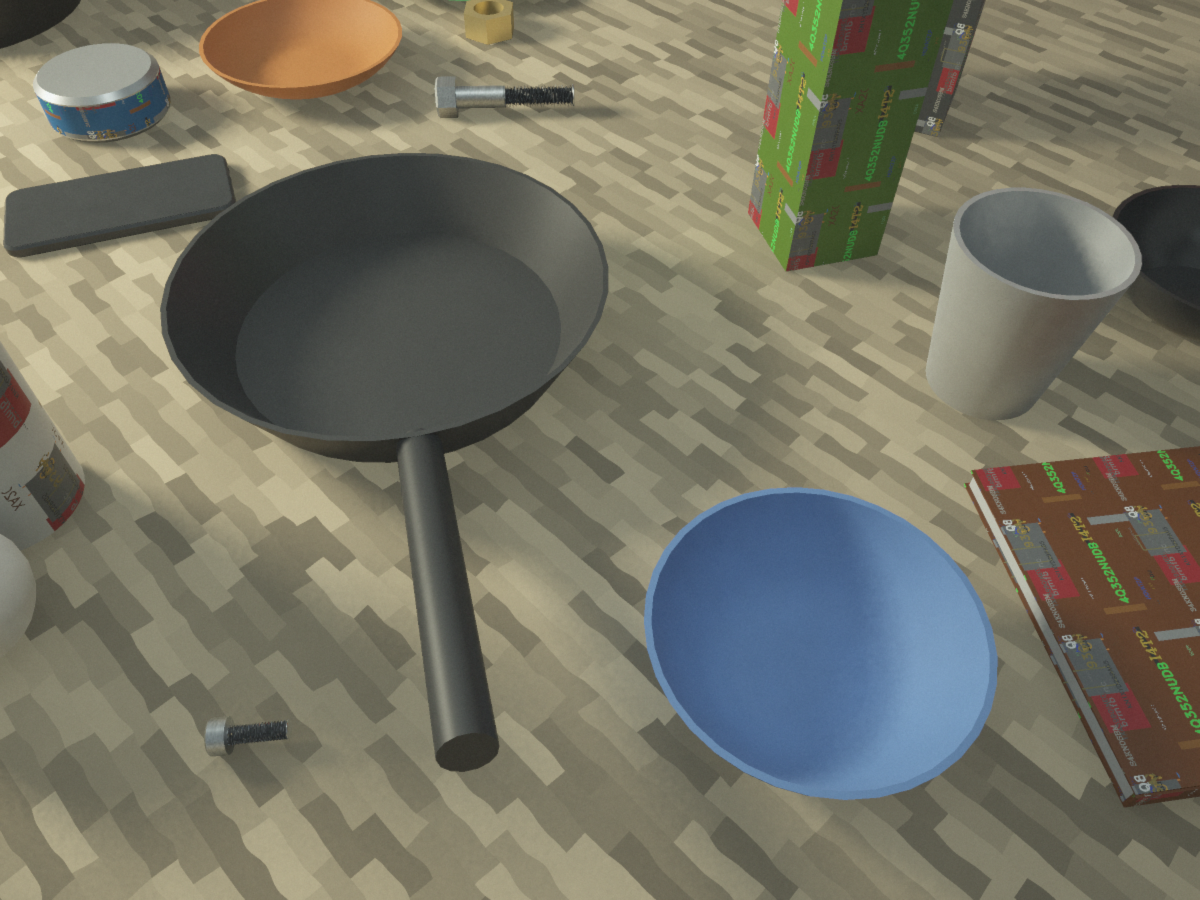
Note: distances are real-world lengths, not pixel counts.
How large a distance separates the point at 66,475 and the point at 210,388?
77 mm

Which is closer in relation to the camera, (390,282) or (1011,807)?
(1011,807)

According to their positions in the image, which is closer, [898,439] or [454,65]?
[898,439]

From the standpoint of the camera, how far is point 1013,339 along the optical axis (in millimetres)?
457

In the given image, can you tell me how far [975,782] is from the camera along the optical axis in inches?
15.02

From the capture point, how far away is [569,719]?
1.300 feet

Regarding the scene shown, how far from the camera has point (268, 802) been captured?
1.221 ft

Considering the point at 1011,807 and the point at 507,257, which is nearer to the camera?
the point at 1011,807

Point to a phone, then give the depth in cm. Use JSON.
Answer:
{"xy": [116, 205], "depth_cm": 61.1}

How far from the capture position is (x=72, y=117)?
25.70 inches

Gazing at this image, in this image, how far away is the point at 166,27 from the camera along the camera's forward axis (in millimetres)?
785

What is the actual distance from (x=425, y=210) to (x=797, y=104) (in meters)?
0.238

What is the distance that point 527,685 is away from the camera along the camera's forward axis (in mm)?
406

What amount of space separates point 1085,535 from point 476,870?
317 millimetres

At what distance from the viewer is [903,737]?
1.240ft

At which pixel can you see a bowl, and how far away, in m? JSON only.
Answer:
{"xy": [301, 46], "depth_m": 0.759}

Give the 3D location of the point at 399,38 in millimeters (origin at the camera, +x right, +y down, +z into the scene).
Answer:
(-154, -315, 718)

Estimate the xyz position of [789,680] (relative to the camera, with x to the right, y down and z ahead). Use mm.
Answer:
(82, 100, 405)

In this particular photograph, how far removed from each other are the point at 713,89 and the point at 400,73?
0.247 metres
